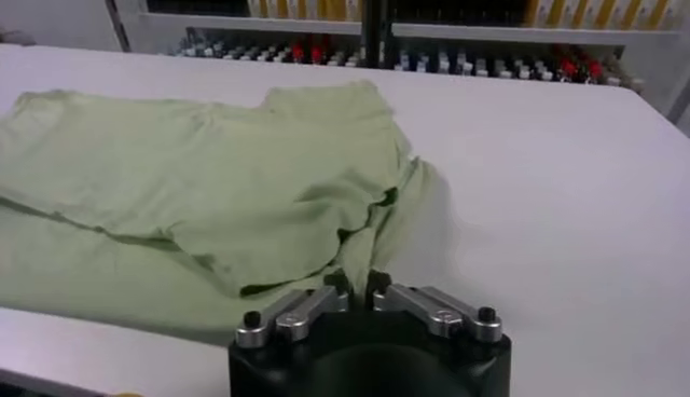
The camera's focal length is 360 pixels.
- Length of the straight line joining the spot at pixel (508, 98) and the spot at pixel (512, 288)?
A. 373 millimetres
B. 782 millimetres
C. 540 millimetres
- A. 373 millimetres
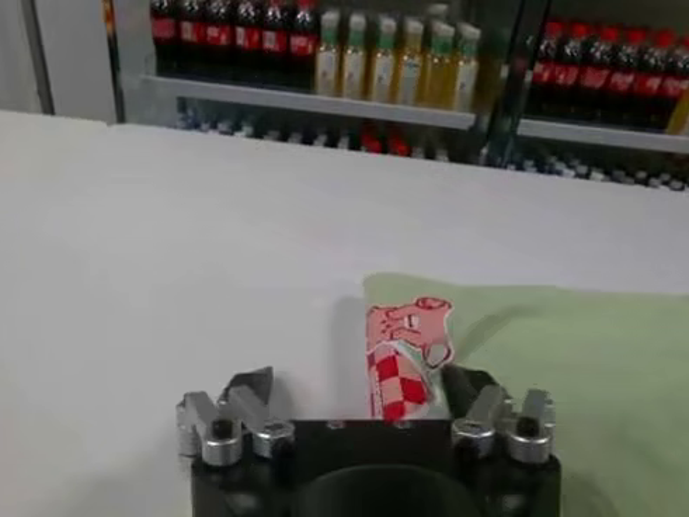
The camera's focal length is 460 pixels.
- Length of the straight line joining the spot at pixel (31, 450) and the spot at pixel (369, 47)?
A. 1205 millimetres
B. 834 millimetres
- A. 1205 millimetres
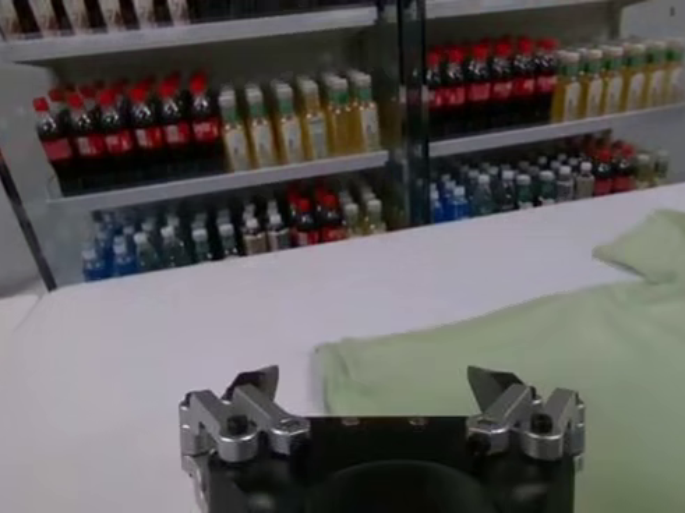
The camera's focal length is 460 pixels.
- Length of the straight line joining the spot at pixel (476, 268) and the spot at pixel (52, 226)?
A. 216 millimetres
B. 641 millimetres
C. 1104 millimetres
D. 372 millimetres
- C. 1104 millimetres
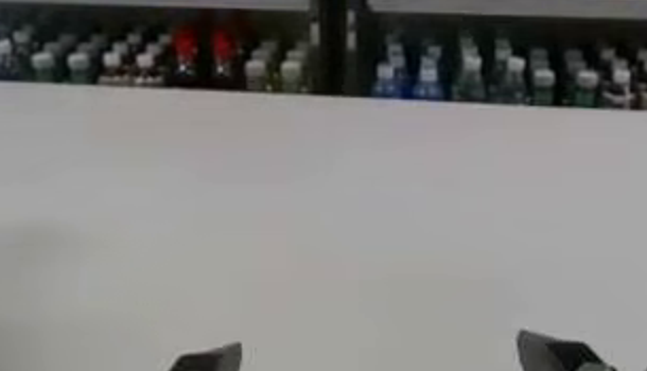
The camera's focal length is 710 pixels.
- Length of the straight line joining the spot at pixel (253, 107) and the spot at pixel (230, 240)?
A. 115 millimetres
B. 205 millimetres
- B. 205 millimetres
